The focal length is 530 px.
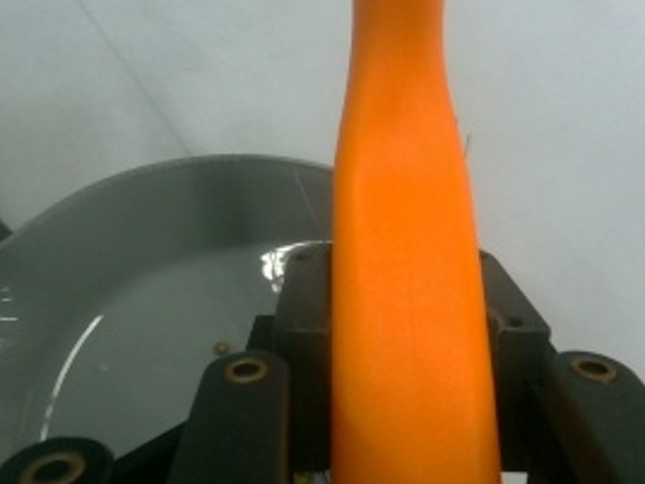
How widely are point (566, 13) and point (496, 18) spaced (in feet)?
0.117

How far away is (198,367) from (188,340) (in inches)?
0.44

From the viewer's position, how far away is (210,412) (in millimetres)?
63

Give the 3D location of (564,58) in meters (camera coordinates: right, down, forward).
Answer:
(0.117, -0.088, 0.249)

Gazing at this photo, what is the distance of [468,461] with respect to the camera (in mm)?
66

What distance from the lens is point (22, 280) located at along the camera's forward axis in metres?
0.177

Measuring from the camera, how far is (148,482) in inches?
2.56

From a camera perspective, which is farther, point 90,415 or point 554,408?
point 90,415

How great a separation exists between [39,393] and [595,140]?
239mm

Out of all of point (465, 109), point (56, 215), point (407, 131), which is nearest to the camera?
point (407, 131)

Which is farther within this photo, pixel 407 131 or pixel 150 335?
pixel 150 335

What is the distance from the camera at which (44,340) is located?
7.30 inches

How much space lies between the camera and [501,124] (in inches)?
9.11

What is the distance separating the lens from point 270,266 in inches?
8.04

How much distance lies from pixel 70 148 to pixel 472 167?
18.3 centimetres

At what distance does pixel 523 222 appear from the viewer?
203 mm

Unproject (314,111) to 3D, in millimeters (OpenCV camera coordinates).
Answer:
(-4, -61, 247)

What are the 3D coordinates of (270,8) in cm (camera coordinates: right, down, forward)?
(-2.8, -12.8, 29.0)

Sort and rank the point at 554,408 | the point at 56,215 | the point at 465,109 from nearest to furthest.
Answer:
the point at 554,408 < the point at 56,215 < the point at 465,109

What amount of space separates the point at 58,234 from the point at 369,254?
137 millimetres

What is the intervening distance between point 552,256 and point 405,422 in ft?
0.486

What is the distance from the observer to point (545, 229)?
7.90 inches

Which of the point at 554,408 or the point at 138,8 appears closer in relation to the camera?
the point at 554,408
